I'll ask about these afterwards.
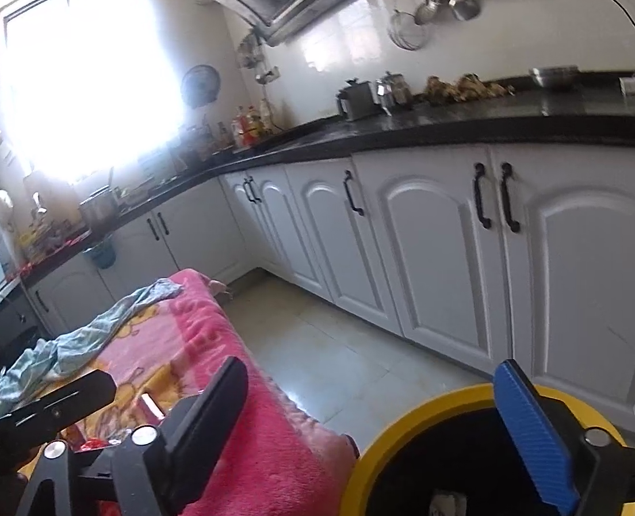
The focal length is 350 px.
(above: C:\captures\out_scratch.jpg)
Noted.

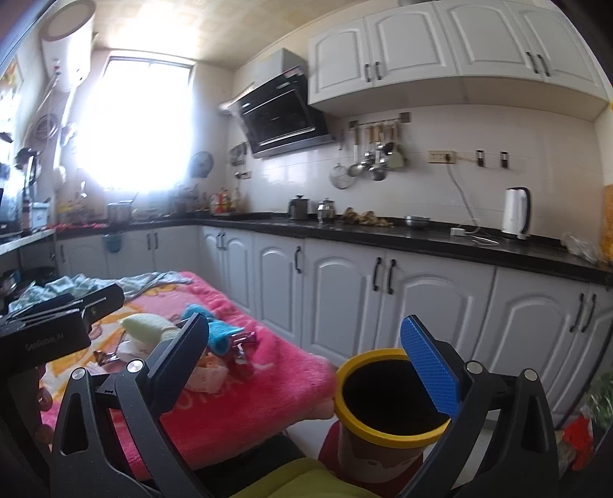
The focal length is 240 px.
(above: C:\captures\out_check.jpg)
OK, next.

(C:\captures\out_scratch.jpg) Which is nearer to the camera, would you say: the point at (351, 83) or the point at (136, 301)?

Comparing the point at (351, 83) and the point at (136, 301), the smaller distance from the camera belongs to the point at (136, 301).

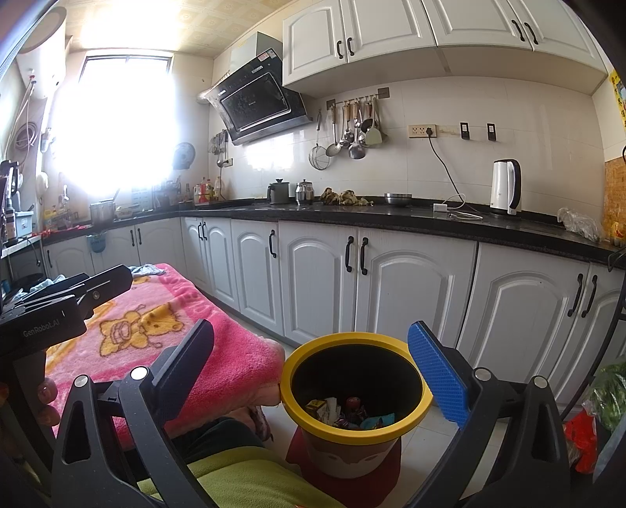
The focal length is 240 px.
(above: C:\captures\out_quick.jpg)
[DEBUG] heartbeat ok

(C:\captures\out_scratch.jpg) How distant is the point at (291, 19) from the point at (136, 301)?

The real-world distance between the point at (136, 301) and the point at (291, 19) is approximately 1.468 meters.

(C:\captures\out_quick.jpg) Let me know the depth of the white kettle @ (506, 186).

From where the picture was taken, the white kettle @ (506, 186) is about 0.693 meters away.

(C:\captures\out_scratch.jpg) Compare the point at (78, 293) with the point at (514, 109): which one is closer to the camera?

When the point at (78, 293) and the point at (514, 109) are compared by distance to the camera, the closer is the point at (514, 109).

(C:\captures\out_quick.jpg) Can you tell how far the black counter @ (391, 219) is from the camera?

In camera coordinates, the black counter @ (391, 219) has a depth of 0.691 meters.

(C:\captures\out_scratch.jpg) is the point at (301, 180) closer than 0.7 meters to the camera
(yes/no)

no

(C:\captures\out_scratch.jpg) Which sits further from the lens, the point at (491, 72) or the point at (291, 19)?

Comparing the point at (291, 19) with the point at (491, 72), the object at greater depth is the point at (291, 19).

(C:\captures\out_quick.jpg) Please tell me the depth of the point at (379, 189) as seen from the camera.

The camera sees the point at (379, 189) at a depth of 1.274 meters.

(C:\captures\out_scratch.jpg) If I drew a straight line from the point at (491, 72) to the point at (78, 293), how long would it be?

The 3D distance between the point at (491, 72) and the point at (78, 293) comes to 2.090 meters.

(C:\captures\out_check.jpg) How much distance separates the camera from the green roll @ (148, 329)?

The green roll @ (148, 329) sits 0.266 meters from the camera.

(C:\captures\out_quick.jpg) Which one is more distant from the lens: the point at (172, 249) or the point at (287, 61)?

Of the pair the point at (172, 249) and the point at (287, 61), the one farther out is the point at (172, 249).

